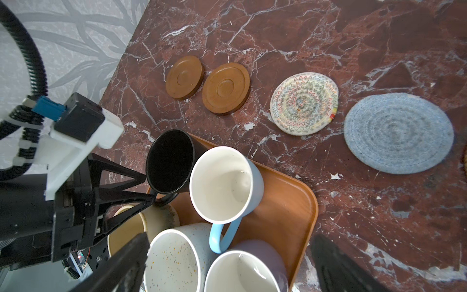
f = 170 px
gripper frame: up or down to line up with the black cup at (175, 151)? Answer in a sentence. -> In the end effector's frame, pointing straight at the black cup at (175, 151) requires the gripper to move down.
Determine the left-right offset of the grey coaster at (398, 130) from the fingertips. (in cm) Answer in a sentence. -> Relative to the jaws, the side-to-side position of the grey coaster at (398, 130) is 22.7 cm to the right.
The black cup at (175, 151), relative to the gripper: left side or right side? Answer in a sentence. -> To line up with the black cup at (175, 151), the gripper must shift left.
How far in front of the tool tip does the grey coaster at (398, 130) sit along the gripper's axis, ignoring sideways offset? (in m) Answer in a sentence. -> Along where the gripper points, the separation between its tips and the grey coaster at (398, 130) is 0.138 m.
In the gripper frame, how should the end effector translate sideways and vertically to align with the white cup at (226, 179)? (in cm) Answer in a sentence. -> To line the gripper up with the white cup at (226, 179) in its own frame, it should move 0.1 cm to the right and 8.2 cm down.
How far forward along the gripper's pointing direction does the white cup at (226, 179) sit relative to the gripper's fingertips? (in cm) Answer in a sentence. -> The forward offset of the white cup at (226, 179) from the gripper's fingertips along the tool axis is 16.1 cm.
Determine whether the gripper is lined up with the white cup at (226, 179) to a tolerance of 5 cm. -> no
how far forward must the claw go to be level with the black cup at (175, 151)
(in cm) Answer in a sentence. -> Projected onto the approach axis, the distance from the fingertips to the black cup at (175, 151) comes to 18.4 cm.
